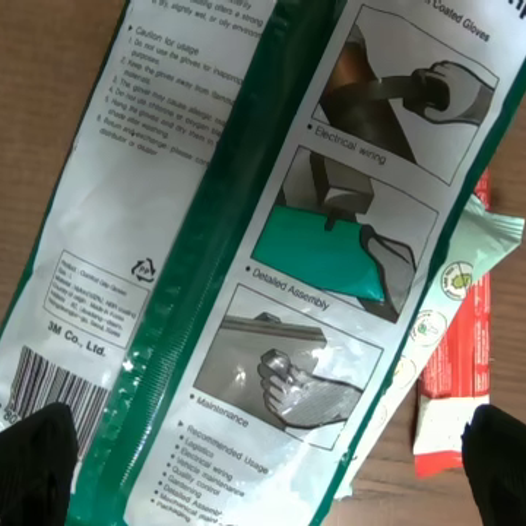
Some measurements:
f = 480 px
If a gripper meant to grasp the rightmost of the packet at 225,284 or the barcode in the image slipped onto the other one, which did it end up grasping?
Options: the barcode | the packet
the barcode
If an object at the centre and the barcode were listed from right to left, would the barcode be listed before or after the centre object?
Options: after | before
after
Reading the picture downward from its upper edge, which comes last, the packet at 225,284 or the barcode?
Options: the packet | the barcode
the barcode
